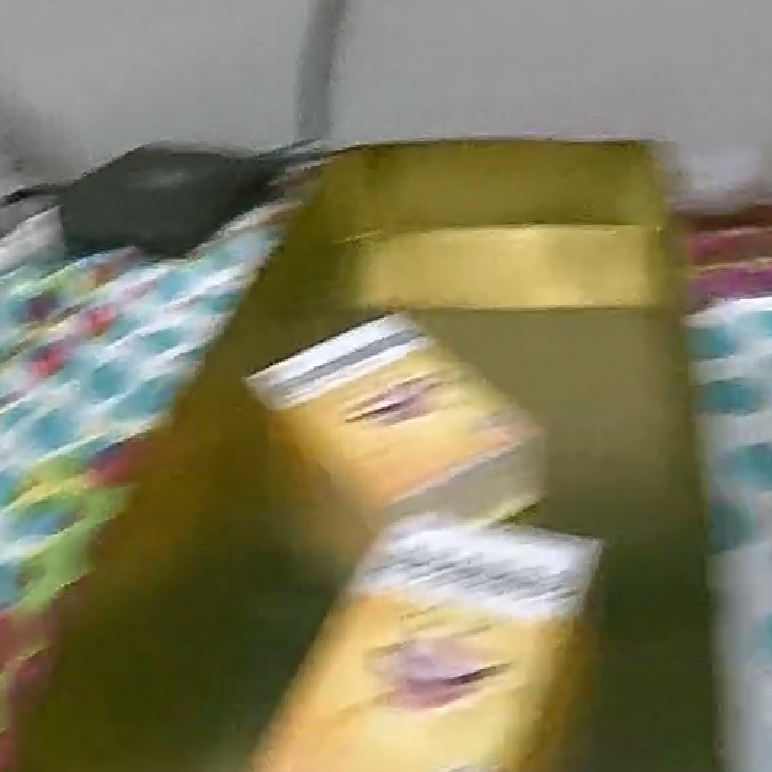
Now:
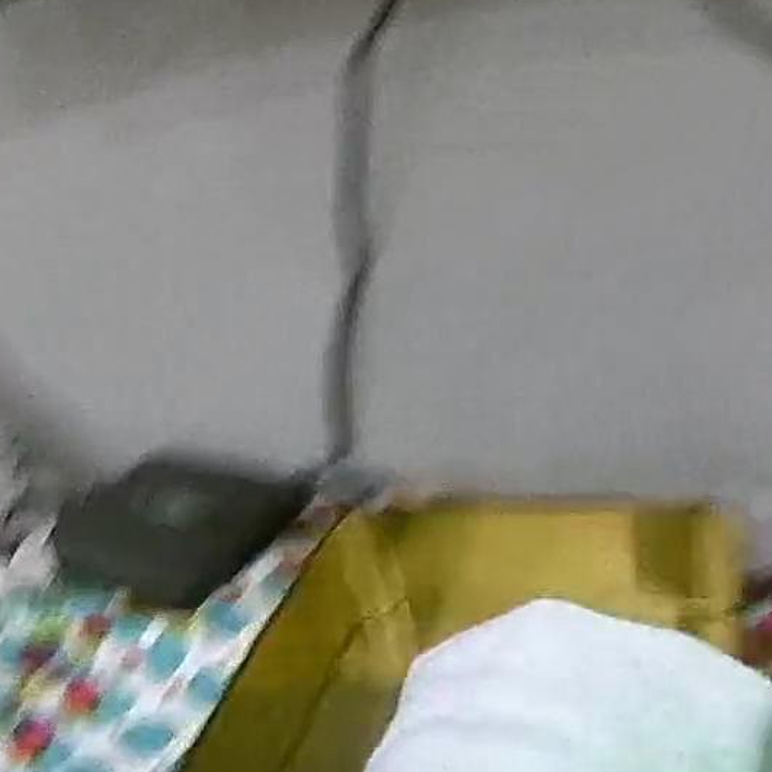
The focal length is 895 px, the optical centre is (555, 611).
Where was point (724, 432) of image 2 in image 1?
[649, 111]
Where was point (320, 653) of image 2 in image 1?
[321, 256]
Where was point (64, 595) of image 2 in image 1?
[69, 255]
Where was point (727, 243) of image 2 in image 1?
out of view
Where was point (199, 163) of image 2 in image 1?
out of view
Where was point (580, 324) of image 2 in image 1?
[532, 21]
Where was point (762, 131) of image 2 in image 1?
out of view
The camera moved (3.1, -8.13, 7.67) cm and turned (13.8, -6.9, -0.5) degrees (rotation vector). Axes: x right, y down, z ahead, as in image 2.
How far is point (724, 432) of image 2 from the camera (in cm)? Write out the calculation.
Match in image 1: (649, 111)
Lens distortion: too large to triangulate
Depth ≈ 40.5 cm
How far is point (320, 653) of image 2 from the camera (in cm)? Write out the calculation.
Match in image 1: (321, 256)
Lens distortion: too large to triangulate
Depth ≈ 32.7 cm
